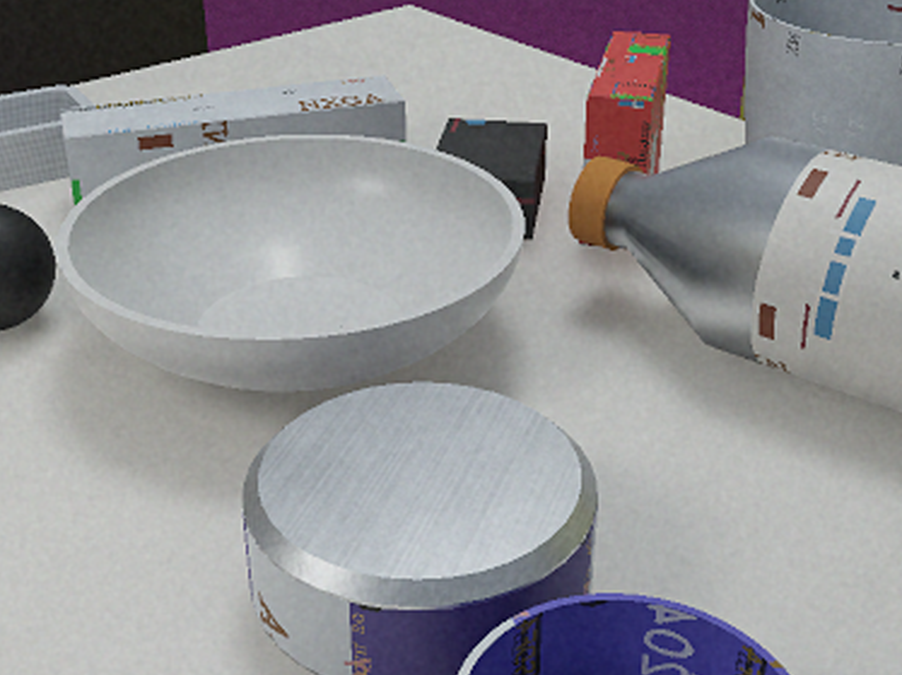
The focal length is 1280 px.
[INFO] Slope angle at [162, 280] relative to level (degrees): 35°
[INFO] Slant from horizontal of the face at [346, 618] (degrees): 90°
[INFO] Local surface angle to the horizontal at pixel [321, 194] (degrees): 50°
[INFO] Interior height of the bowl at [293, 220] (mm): 39 mm
